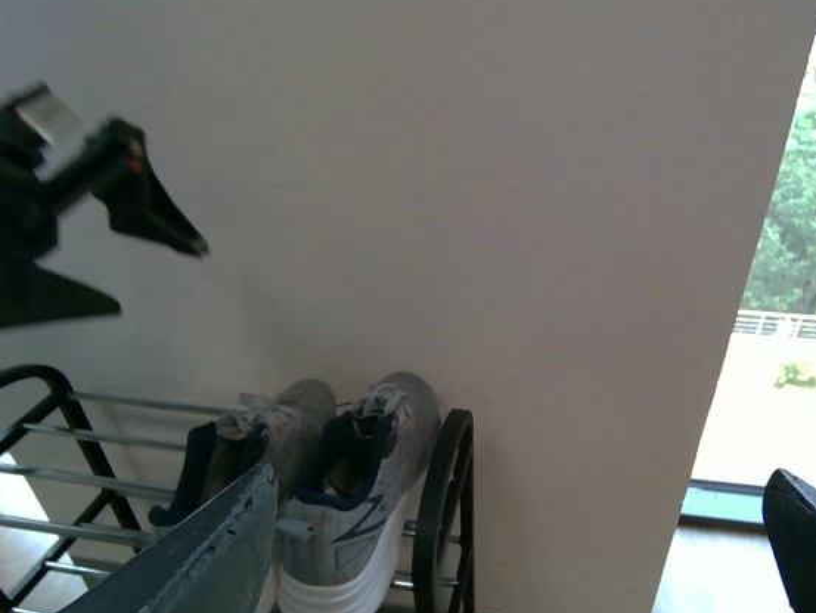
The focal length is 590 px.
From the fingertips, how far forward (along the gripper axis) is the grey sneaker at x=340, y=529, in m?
Roughly 0.198 meters ahead of the tips.

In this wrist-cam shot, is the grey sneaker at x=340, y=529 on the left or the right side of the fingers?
Left for the grey sneaker at x=340, y=529.

